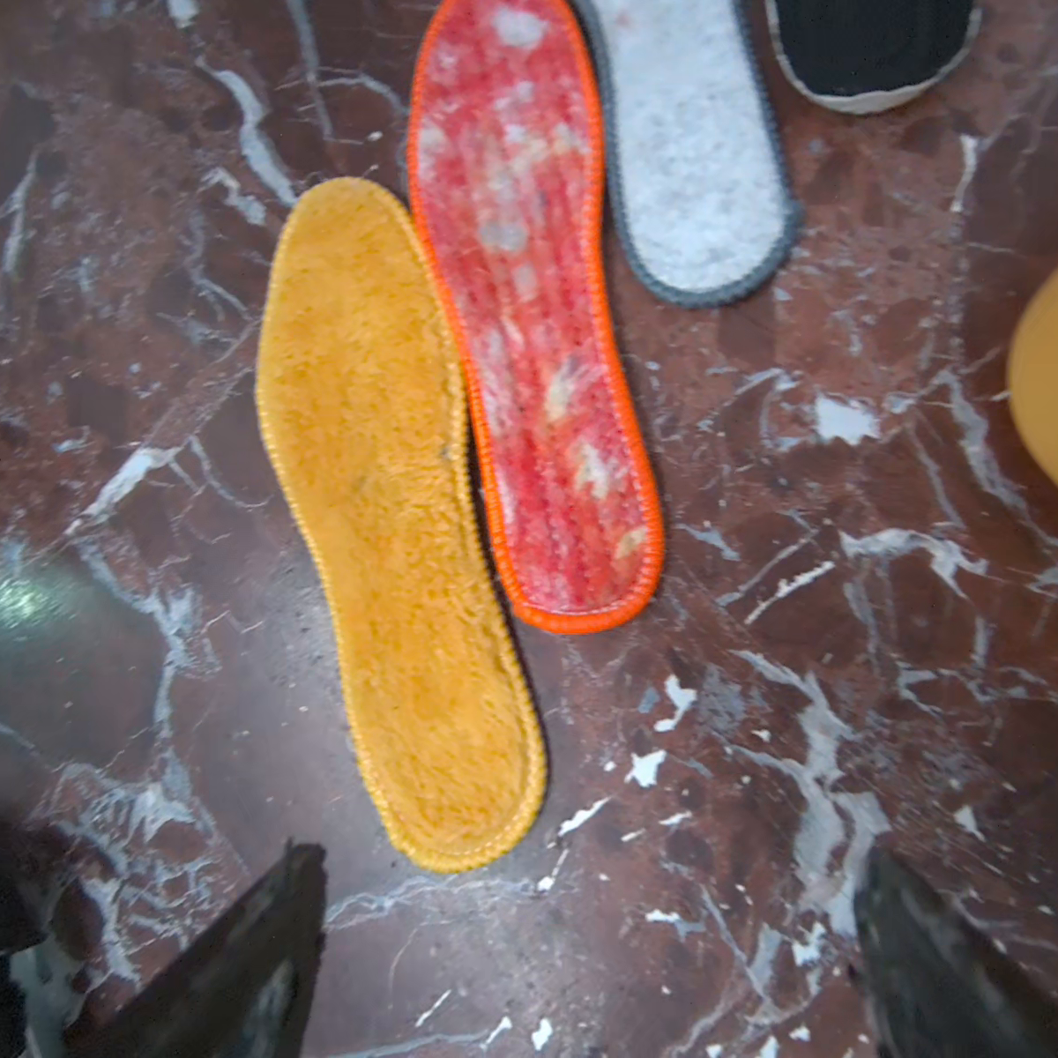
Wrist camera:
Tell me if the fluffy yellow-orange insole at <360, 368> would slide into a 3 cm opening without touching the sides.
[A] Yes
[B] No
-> [B] No
